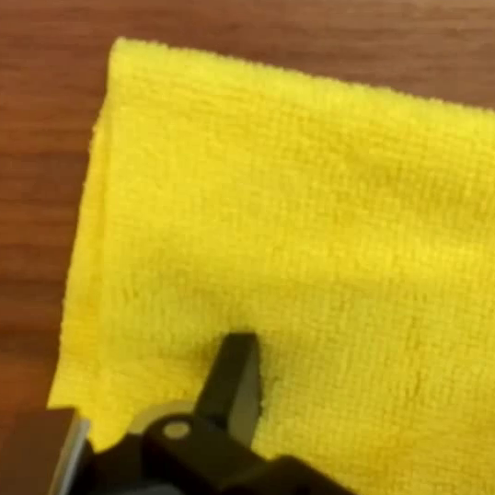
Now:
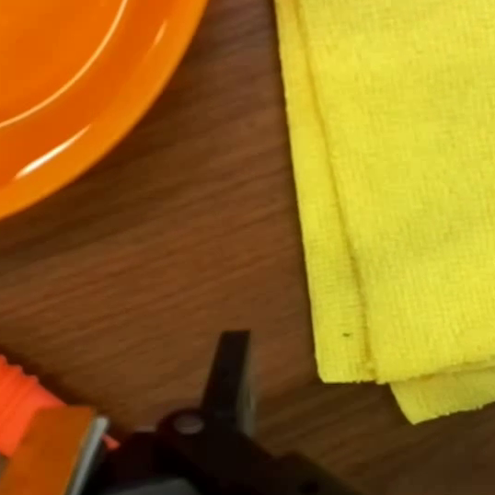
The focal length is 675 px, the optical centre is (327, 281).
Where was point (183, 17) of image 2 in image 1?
out of view
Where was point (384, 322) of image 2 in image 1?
out of view
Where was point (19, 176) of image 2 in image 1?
out of view
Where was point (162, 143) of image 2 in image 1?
out of view
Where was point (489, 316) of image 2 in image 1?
out of view
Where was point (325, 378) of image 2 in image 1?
out of view
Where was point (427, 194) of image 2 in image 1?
out of view
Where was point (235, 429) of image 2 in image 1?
on the gripper
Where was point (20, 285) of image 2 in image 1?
out of view
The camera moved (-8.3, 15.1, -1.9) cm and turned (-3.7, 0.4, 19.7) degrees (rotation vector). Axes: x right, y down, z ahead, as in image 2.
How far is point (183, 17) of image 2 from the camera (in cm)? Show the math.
In image 1: out of view, so can't triangulate
Depth by eye ≈ 15.2 cm
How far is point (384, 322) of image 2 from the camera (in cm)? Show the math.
In image 1: out of view, so can't triangulate
Depth by eye ≈ 19.6 cm
